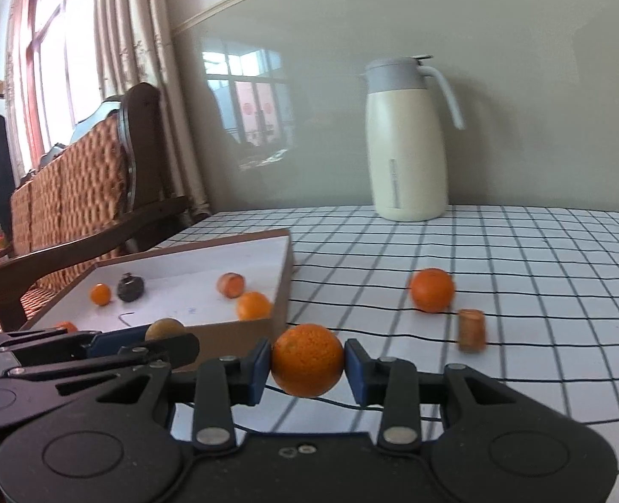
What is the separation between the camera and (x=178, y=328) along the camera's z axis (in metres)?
0.17

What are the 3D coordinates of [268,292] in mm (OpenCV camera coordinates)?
(-46, 45, 355)

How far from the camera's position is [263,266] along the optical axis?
1.388 ft

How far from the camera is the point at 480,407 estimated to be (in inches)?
2.37

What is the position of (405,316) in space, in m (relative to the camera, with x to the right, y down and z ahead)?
(0.086, 0.058, 0.274)

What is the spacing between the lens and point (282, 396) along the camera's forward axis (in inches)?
8.25

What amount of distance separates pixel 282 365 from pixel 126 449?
81 mm

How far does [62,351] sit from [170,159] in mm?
757

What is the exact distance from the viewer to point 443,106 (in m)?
0.52

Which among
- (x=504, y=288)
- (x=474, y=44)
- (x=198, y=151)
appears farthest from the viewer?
(x=198, y=151)

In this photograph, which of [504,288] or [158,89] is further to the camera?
[158,89]

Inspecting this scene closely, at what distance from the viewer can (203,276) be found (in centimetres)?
42.3

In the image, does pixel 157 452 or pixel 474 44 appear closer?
pixel 157 452

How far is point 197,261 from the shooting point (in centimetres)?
43.4

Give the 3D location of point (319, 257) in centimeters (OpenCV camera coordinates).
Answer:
(1.4, 0.8, 43.2)

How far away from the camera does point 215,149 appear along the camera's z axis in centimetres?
78.4

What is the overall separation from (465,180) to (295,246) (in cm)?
35.9

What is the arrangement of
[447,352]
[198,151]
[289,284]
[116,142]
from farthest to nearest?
[198,151] > [116,142] > [289,284] > [447,352]

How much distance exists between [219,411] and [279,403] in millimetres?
155

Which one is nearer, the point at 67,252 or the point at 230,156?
the point at 67,252

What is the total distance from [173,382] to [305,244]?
0.41 meters

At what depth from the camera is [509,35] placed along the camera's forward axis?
405 millimetres

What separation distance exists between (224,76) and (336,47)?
29.6 cm
